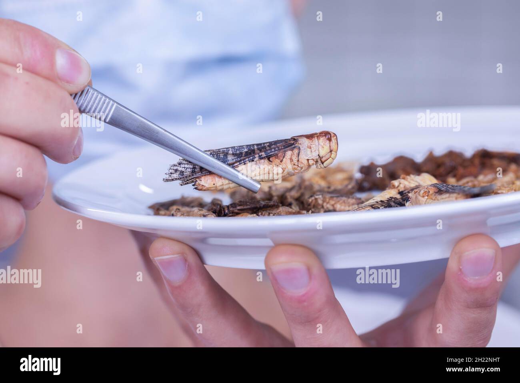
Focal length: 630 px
The metal tweezers has a depth from the camera of 189 millimetres.
Between the spot at pixel column 343, row 326 and the spot at pixel column 19, row 123, the more distant from the lens is the spot at pixel column 343, row 326.
The fried insect at column 261, row 160 appears at a camera distance of 202 millimetres.
Taking depth into account, the fried insect at column 261, row 160 and the metal tweezers at column 153, row 134 are 36 millimetres apart.
Going straight from the spot at pixel column 19, row 123 to the spot at pixel column 15, row 145 covers 8 millimetres.
